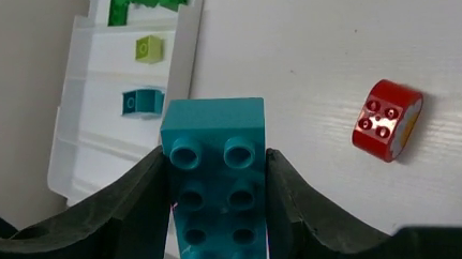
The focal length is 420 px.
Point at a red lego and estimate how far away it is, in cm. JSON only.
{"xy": [390, 112], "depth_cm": 33.1}
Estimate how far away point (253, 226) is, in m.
0.140
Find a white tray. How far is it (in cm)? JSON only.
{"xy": [100, 142], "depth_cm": 66.0}
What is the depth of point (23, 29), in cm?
70.6
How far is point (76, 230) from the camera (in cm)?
7.7
